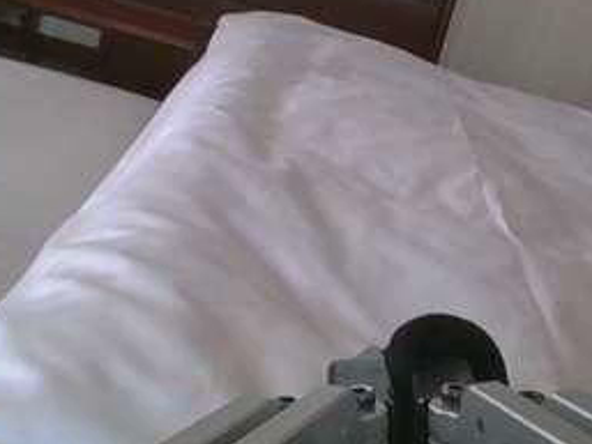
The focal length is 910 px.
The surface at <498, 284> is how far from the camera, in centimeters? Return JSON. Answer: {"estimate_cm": 61.1}
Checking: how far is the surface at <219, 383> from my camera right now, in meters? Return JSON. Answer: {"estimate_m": 0.393}
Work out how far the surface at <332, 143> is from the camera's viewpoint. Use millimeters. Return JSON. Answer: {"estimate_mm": 908}
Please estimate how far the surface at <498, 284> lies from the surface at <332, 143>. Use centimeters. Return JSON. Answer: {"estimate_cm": 33.6}
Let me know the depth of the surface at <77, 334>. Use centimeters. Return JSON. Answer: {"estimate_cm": 42.3}
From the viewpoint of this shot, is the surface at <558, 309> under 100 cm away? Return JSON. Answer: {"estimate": true}
